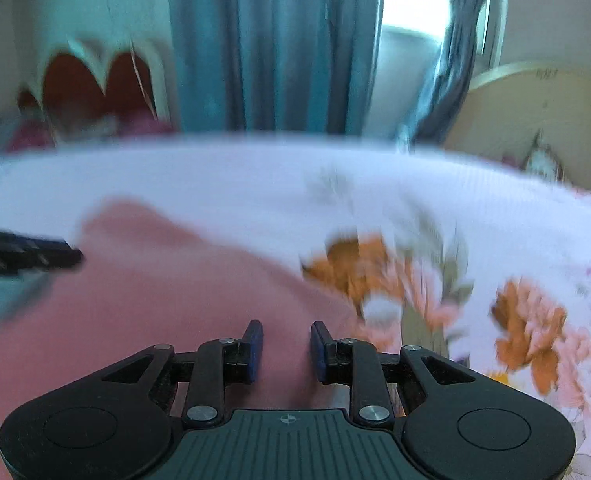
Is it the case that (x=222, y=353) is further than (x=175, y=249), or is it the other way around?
(x=175, y=249)

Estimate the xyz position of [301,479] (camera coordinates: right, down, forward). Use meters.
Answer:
(0.001, 0.042, 0.038)

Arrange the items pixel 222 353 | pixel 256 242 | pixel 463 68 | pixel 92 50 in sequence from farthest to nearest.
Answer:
pixel 92 50 → pixel 463 68 → pixel 256 242 → pixel 222 353

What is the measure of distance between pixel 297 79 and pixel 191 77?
0.45 metres

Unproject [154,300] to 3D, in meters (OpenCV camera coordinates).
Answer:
(-0.094, 0.039, 0.175)

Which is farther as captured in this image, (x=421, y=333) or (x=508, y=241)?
(x=508, y=241)

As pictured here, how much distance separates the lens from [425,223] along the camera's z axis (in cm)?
27.6

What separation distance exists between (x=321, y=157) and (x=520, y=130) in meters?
1.11

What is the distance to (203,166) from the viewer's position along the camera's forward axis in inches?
13.42

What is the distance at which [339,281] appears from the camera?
222 mm

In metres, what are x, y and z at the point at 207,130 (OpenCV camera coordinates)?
(-0.383, -0.488, 1.188)

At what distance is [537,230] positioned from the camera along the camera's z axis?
0.28 meters

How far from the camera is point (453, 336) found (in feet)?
0.61

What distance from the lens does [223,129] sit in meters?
1.18

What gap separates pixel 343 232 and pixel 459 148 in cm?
106.2

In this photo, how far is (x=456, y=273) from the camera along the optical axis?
0.756 feet

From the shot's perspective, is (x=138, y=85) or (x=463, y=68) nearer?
(x=463, y=68)

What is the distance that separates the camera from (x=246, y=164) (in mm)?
344

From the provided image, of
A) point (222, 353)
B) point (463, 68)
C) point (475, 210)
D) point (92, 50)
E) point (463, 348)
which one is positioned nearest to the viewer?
point (222, 353)

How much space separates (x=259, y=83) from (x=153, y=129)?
0.52 meters

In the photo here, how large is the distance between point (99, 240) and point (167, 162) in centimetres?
18.6

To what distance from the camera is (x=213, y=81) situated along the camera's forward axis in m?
1.04

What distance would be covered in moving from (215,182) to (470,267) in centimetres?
28.0
